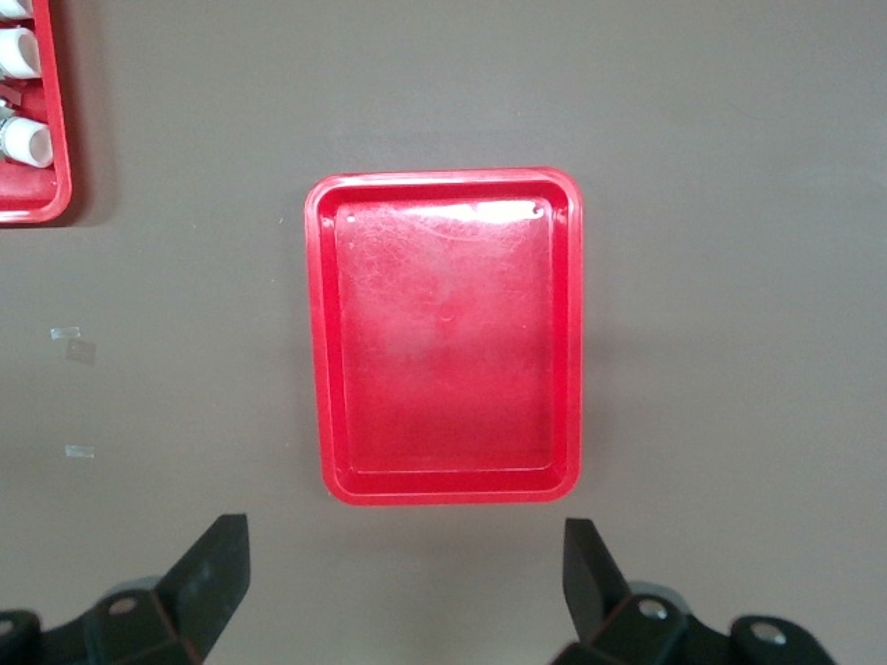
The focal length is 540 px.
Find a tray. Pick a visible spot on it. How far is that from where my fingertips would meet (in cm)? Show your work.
Where the fingertips would meet: at (411, 529), depth ≈ 16.4 cm
Tray: at (445, 273), depth ≈ 54.3 cm
Ahead = object depth - fingertip depth = 54.3 - 16.4 = 37.9 cm
Right of the fingertips ≈ 0.9 cm
Down from the fingertips ≈ -12.1 cm
Distance = √(ahead² + right² + down²) = √(37.9² + 0.9² + (-12.1)²) = 39.8 cm
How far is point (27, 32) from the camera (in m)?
0.490
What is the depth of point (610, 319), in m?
0.549
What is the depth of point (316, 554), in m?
0.594
